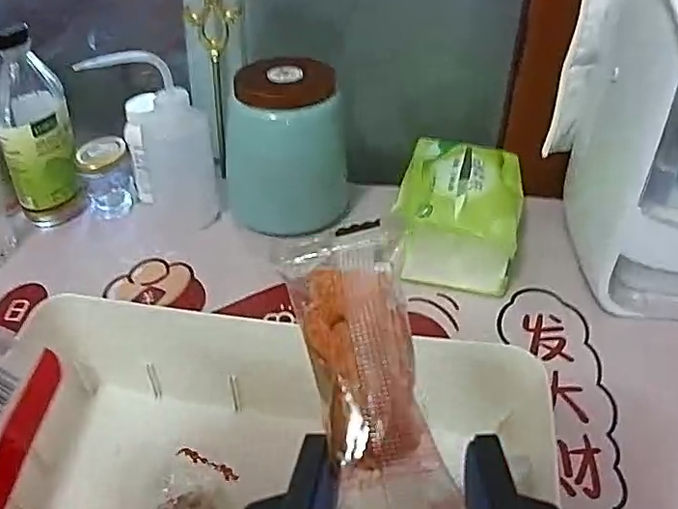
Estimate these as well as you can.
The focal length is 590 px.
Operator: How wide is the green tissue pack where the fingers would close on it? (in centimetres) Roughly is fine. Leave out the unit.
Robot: 10
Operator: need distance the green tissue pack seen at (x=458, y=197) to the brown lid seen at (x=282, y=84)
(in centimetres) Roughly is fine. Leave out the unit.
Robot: 17
